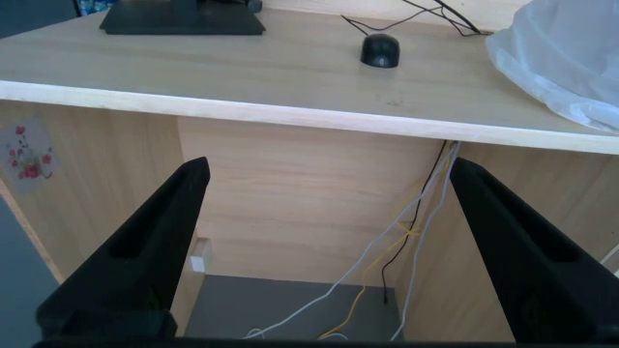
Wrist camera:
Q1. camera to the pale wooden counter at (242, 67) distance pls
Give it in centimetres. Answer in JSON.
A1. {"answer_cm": 34.7}

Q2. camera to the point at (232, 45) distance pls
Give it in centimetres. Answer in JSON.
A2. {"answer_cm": 40.9}

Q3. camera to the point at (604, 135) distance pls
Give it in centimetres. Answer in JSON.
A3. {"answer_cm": 28.5}

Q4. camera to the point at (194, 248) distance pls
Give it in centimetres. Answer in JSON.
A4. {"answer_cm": 101.8}

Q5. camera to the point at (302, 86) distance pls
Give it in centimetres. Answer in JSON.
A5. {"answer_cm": 31.5}

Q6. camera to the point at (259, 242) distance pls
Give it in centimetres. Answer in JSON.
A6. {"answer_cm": 104.7}

